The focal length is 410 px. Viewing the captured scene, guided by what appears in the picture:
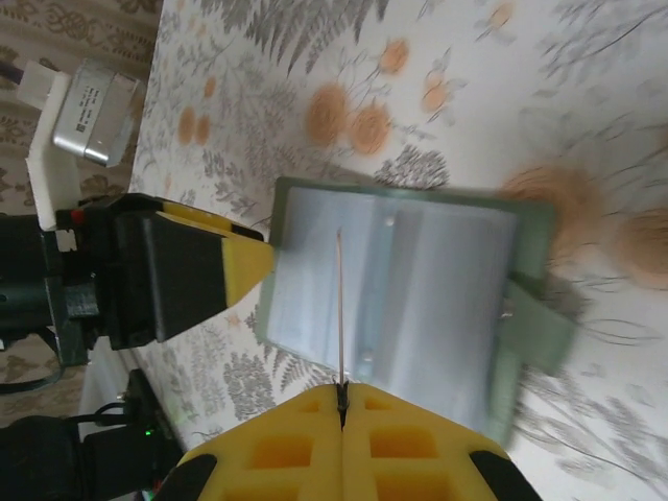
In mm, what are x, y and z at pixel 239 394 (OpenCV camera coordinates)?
(-76, 111, 315)

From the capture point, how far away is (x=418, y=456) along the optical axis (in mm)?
72

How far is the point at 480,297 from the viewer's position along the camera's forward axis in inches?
6.72

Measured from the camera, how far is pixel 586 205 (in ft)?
0.482

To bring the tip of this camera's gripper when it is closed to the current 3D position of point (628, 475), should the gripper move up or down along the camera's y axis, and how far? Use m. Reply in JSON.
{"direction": "down", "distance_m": 0.039}

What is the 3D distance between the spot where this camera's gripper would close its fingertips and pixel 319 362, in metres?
0.154

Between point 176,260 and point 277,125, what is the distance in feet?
0.477

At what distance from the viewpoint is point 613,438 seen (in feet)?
0.452

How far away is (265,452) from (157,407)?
16.59 inches

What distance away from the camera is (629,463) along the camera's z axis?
0.440 ft

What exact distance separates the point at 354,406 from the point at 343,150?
18.5cm

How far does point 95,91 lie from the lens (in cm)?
17.3

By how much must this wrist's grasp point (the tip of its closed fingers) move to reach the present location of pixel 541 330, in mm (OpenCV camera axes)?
(75, -6, 59)

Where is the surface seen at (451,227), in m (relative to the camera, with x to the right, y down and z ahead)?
(0.051, -0.010, 0.181)

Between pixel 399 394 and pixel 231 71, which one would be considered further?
pixel 231 71

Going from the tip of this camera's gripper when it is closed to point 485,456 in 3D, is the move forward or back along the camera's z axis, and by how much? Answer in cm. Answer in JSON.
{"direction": "back", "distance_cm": 3.3}

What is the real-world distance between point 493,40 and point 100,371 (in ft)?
2.143

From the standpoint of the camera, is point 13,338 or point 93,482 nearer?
point 13,338

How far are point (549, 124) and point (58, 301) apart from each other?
208 millimetres

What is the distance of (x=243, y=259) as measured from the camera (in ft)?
0.664

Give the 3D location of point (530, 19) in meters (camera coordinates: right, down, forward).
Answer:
(0.079, -0.094, 0.164)

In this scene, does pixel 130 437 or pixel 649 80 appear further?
pixel 130 437

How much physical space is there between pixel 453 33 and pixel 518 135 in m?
0.062

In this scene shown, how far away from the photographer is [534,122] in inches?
6.35

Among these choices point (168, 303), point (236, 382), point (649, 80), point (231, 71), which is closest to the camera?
point (649, 80)

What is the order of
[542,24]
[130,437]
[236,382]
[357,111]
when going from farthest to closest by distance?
[130,437] → [236,382] → [357,111] → [542,24]

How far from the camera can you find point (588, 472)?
14.3 cm
